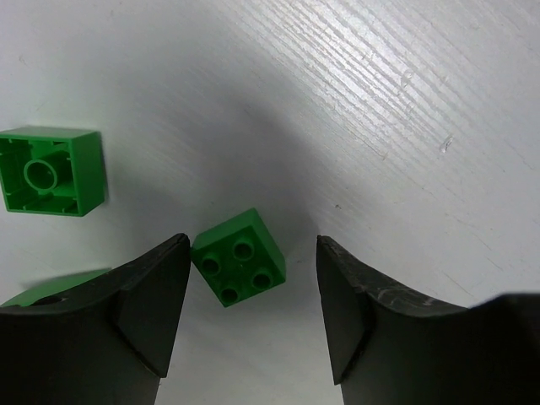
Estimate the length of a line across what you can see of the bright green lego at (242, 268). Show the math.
Physical span ≈ 3.3 cm
Endpoints: (221, 224), (255, 294)
Span in the image = √((255 − 221)² + (294 − 224)²) = 78 px
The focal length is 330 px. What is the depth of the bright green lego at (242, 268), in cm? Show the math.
Distance from the camera = focal length × physical span / span in the image = 330 × 3.3 / 78 = 14.0 cm
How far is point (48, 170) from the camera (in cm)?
13.5
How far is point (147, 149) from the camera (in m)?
0.14
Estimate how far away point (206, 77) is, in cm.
13.3
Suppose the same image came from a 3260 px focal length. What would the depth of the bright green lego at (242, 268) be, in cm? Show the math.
Distance from the camera = focal length × physical span / span in the image = 3260 × 3.3 / 78 = 137.9 cm
